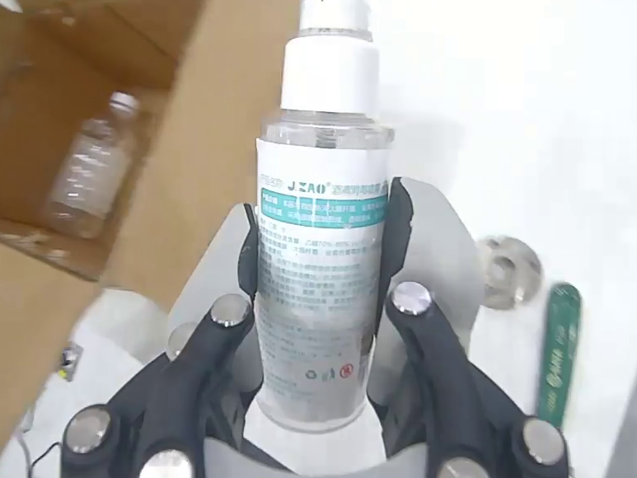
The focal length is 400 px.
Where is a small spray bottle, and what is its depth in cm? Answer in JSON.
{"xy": [323, 152], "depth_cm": 9.6}
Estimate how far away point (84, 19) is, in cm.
39.4
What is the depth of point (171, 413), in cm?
6.6
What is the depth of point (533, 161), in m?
0.309
